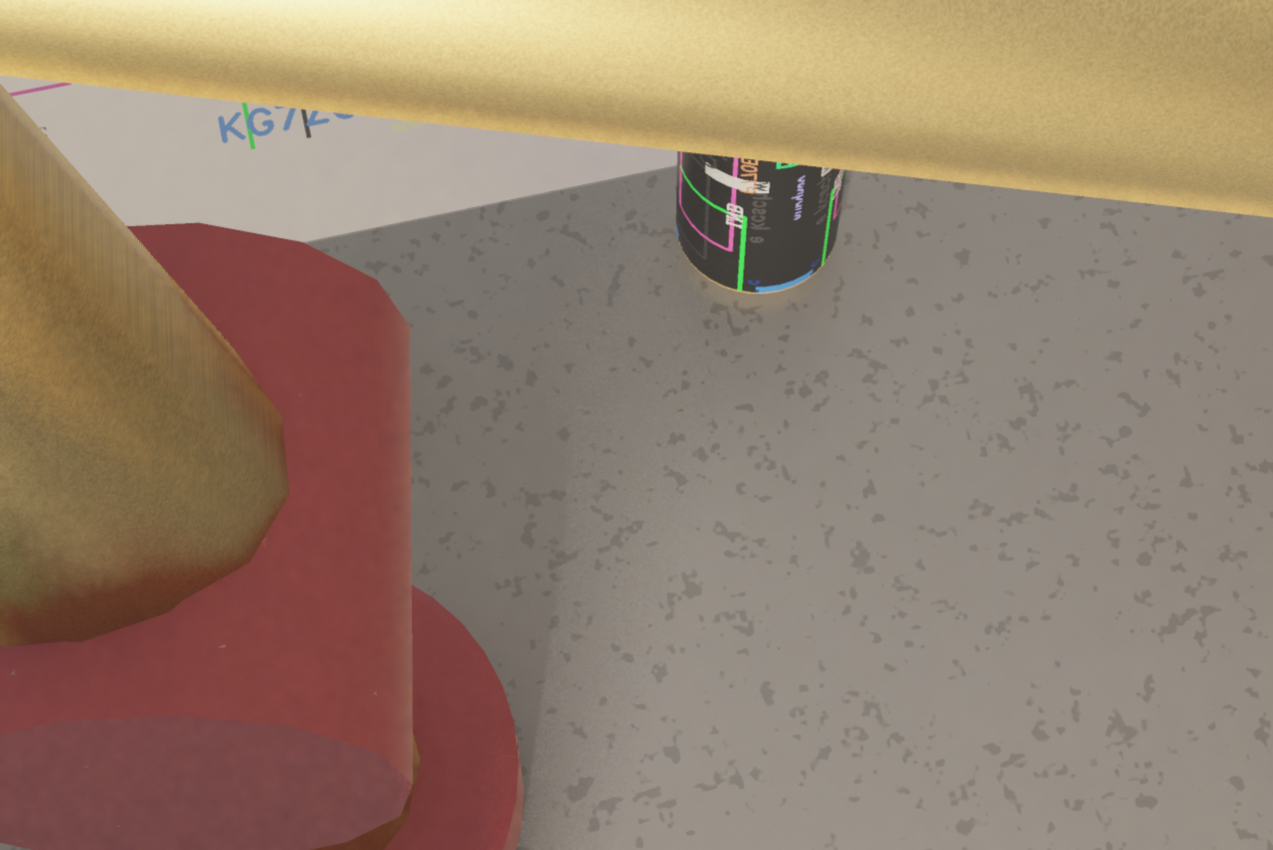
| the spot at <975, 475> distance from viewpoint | 0.71 m |
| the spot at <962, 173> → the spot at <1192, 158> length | 0.03 m |
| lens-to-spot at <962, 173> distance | 0.31 m |
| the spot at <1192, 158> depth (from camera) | 0.30 m |
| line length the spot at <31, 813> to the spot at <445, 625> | 0.19 m |
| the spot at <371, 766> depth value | 0.46 m |
